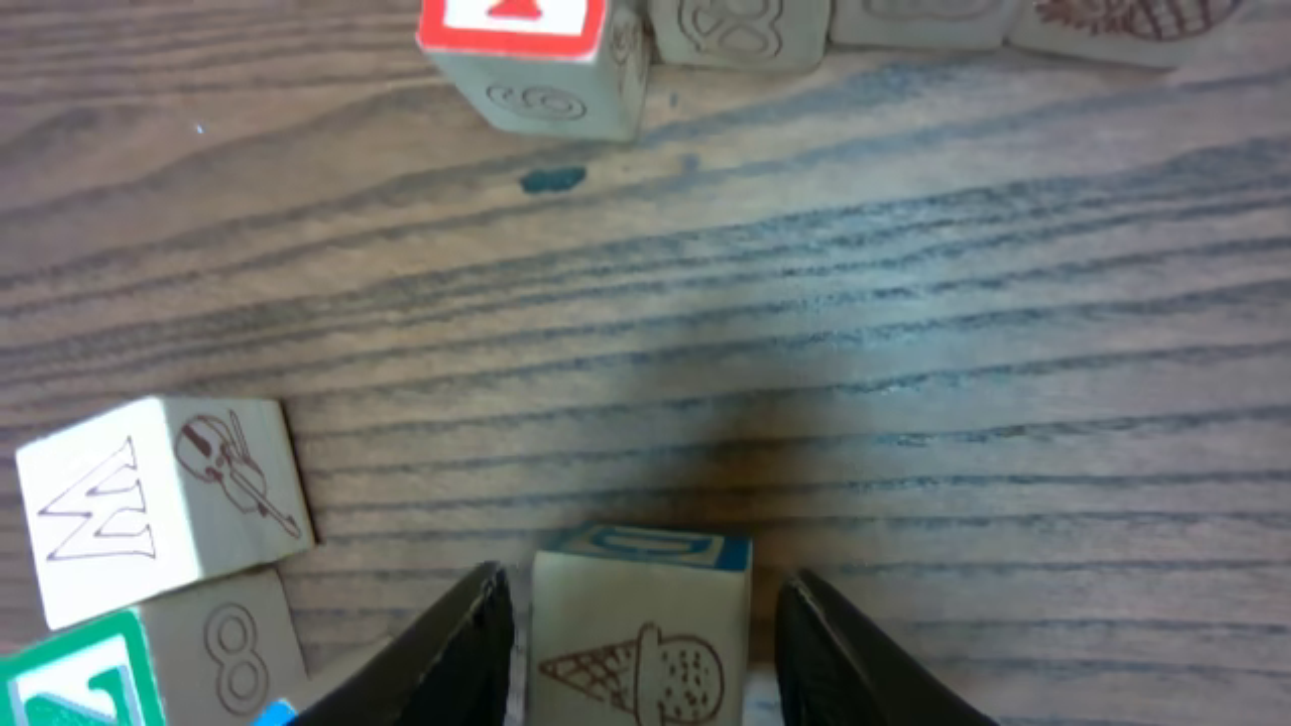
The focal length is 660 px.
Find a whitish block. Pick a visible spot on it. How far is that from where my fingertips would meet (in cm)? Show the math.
Where the fingertips would meet: at (638, 600), depth ≈ 9.5 cm
Whitish block: at (164, 501), depth ≈ 10.3 cm
Forward = object depth - fingertip depth = 10.3 - 9.5 = 0.8 cm
Right of the fingertips ≈ -7.5 cm
Down from the fingertips ≈ -1.3 cm
Total distance = sqrt(forward^2 + right^2 + down^2) = sqrt(0.8^2 + (-7.5)^2 + (-1.3)^2) = 7.7 cm
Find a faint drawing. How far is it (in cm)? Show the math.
Location: (652, 674)
Edge pixels: (543, 674), (723, 674)
Apparent size = 723 - 543 = 180 px
Actual size ≈ 2.4 cm
Depth = focal length * actual size / apparent size = 660 * 2.4 / 180 = 8.8 cm
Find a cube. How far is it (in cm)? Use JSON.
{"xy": [186, 658], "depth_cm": 10.5}
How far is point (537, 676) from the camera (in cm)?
8.9
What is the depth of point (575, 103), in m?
0.11
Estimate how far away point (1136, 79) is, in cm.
11.0
